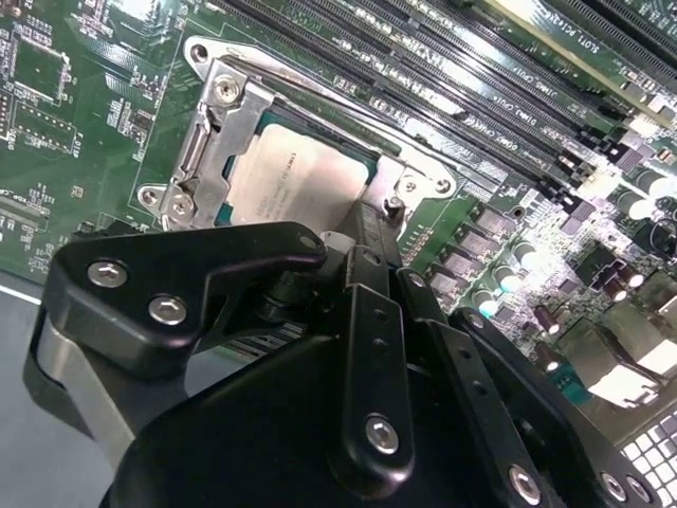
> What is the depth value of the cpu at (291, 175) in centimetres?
The distance between the lens and the cpu at (291, 175) is 14.6 cm.
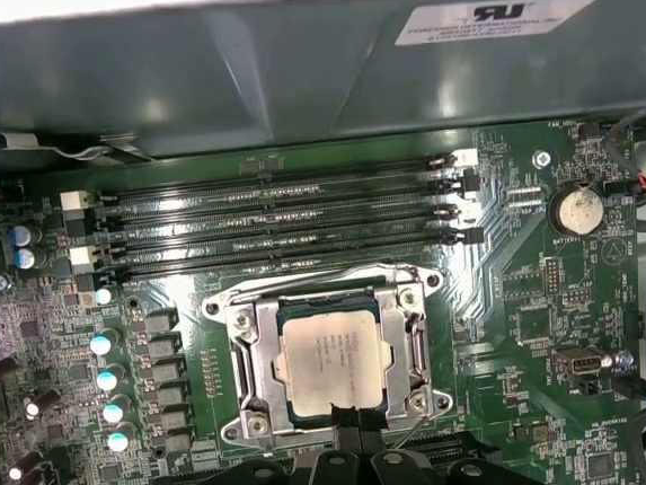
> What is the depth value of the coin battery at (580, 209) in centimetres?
The distance between the lens and the coin battery at (580, 209) is 19.0 cm.
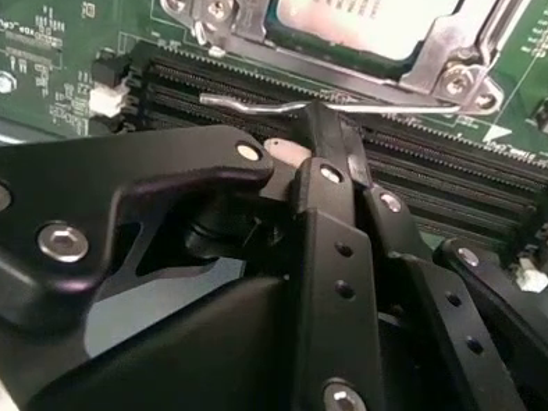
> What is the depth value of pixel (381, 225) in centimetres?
The distance between the lens and pixel (381, 225) is 11.8 cm.
